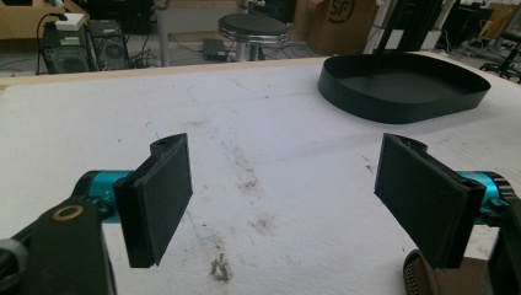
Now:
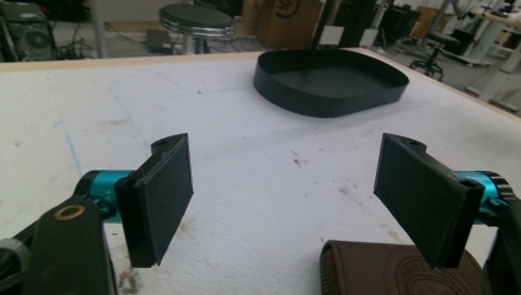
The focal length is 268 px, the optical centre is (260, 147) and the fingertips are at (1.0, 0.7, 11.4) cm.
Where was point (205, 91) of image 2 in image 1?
[273, 96]
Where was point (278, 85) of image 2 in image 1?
[345, 90]
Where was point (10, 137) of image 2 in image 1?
[114, 134]
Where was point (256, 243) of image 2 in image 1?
[335, 246]
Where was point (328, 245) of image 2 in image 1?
[415, 254]
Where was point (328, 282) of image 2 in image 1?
[419, 292]
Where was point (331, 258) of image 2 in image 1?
[420, 268]
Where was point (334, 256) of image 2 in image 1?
[425, 266]
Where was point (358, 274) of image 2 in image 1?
[451, 289]
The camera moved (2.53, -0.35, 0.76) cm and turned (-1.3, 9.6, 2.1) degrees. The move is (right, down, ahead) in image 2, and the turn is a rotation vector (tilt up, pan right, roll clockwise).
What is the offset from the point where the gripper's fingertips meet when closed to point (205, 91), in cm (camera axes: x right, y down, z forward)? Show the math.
Match in image 1: (273, 96)
Lens distortion: small
With the camera's turn undone = (273, 96) rotated by (1.3, -9.6, -2.1) degrees = (226, 90)
Shift in x = 226 - 205 = 21 px
Pixels from centre = 226 - 260 = -34 px
Depth = (focal length * move right - pixels from centre * move ahead) / shift = (268 * 2.53 - (-34) * 0.76) / 21 = (678.04 - (-25.84)) / 21 = 703.88 / 21 = 33.5 cm
Right of the camera = (x - centre x) * depth / focal length = (205 - 260) * 33.5 / 268 = -6.9 cm
Down from the camera = (y - centre y) * depth / focal length = (91 - 147) * 33.5 / 268 = -7.0 cm
Offset = (right, down, depth) - fingertips = (-6.9, -7.0, 33.5) - (1.0, 0.7, 11.4) = (-7.9, -7.7, 22.1) cm
Would the fingertips close on that exact spot? no
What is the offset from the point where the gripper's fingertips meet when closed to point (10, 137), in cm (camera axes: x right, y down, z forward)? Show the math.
Match in image 1: (114, 134)
Lens distortion: small
With the camera's turn undone = (114, 134) rotated by (1.3, -9.6, -2.1) degrees = (48, 133)
Shift in x = 48 - 10 = 38 px
Pixels from centre = 48 - 260 = -212 px
Depth = (focal length * move right - pixels from centre * move ahead) / shift = (268 * 2.53 - (-212) * 0.76) / 38 = (678.04 - (-161.12)) / 38 = 839.16 / 38 = 22.1 cm
Right of the camera ~ -20.9 cm
Down from the camera ~ -0.9 cm
Offset = (right, down, depth) - fingertips = (-20.9, -0.9, 22.1) - (1.0, 0.7, 11.4) = (-21.9, -1.6, 10.7) cm
Would the fingertips close on that exact spot? no
